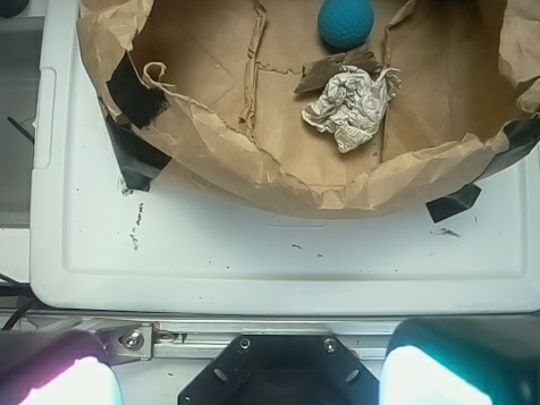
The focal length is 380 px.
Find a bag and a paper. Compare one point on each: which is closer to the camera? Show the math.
Bag: pixel (264, 178), depth ≈ 15.8 cm
Paper: pixel (351, 106), depth ≈ 26.3 cm
Comparison: 15.8 < 26.3
Answer: bag
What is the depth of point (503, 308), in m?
0.27
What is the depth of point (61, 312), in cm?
28.7
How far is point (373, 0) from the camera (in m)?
0.29
